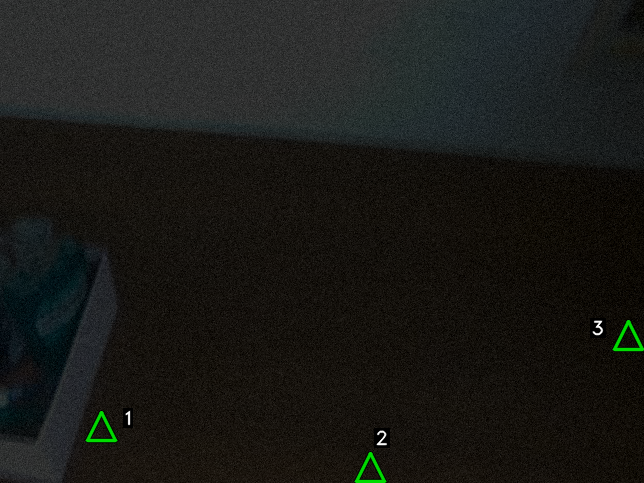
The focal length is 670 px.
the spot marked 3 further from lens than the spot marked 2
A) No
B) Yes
B)
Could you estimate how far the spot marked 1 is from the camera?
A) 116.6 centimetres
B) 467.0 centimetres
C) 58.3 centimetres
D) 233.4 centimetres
C)
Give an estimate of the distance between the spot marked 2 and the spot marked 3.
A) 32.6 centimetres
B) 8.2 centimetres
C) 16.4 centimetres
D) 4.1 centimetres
A)
